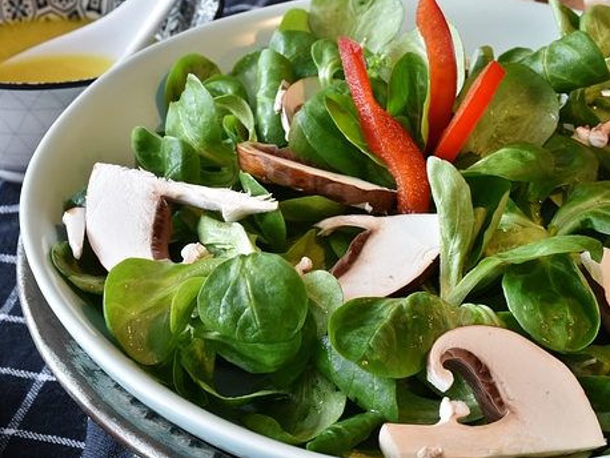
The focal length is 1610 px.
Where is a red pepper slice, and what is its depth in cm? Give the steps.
Position in the image: (386, 133)
Endpoints: (338, 39), (424, 212)
Span in the image = √((424 - 338)² + (212 - 39)²) = 193 px
Real span ≈ 5.1 cm
Distance = focal length · real span / span in the image = 1610 · 5.1 / 193 = 42.5 cm
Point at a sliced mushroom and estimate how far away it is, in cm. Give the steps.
Position in the image: (505, 398)
Endpoints: (380, 430), (582, 393)
Span in the image = √((582 - 380)² + (430 - 393)²) = 205 px
Real span ≈ 4.9 cm
Distance = focal length · real span / span in the image = 1610 · 4.9 / 205 = 38.5 cm
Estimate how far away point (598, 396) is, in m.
0.395
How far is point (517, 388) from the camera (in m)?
0.387
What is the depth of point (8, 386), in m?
0.472
